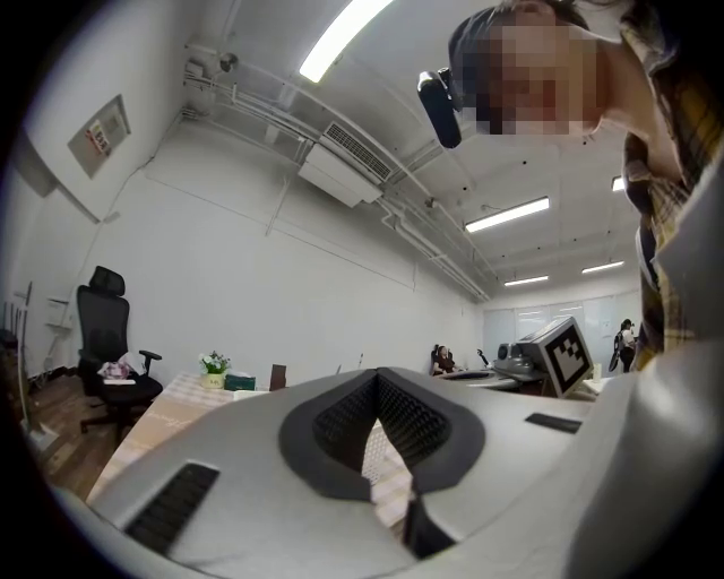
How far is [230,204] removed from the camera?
1.343 meters

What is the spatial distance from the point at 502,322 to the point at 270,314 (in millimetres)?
5905

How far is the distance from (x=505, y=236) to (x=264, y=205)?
4.615 metres

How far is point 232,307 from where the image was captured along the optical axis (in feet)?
4.302

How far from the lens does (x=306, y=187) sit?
1959mm

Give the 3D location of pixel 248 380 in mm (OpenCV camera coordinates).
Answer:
(-633, 480, 686)

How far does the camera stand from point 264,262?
156.2 centimetres

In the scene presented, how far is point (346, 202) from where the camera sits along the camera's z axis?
2.112m

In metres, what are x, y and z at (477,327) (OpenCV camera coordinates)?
(3.404, 1.359, 4.998)

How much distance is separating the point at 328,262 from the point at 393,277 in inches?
45.55

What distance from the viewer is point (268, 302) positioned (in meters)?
1.550

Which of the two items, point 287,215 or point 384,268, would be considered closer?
point 287,215

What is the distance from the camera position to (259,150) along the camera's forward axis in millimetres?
1532

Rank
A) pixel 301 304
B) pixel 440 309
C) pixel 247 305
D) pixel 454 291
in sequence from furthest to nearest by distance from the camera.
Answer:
pixel 454 291 > pixel 440 309 > pixel 301 304 > pixel 247 305

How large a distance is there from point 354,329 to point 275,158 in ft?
7.973

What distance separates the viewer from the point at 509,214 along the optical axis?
1.759 metres

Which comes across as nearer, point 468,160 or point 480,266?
point 468,160
